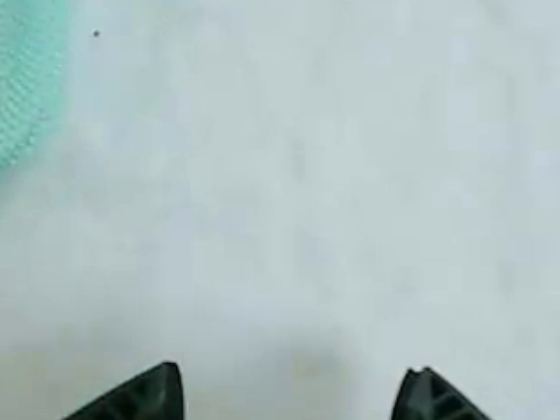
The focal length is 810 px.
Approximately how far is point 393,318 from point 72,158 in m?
0.08

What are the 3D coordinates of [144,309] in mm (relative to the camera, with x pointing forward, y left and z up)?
(172, 29, -21)

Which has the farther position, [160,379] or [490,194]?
[490,194]

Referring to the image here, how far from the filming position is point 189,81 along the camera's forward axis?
18.5 cm

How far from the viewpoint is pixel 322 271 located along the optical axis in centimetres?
17.9

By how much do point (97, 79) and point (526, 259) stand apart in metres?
0.10

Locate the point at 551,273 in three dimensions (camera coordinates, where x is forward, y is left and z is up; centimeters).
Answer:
(18.7, -6.1, -1.5)

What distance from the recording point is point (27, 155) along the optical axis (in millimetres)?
175

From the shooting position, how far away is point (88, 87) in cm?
18.1

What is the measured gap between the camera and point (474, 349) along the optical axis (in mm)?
181

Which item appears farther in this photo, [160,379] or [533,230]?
[533,230]

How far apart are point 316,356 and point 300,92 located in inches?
2.35

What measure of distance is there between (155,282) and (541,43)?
0.347ft

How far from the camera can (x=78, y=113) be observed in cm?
18.0

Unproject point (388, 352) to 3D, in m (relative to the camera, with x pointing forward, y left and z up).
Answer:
(0.177, -0.024, -0.031)

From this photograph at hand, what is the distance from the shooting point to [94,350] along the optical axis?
169 millimetres

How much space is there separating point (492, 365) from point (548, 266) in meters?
0.03

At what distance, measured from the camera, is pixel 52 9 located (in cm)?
16.5

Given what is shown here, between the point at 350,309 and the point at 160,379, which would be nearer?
the point at 160,379

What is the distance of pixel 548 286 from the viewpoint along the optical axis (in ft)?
0.61

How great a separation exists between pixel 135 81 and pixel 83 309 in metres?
0.05
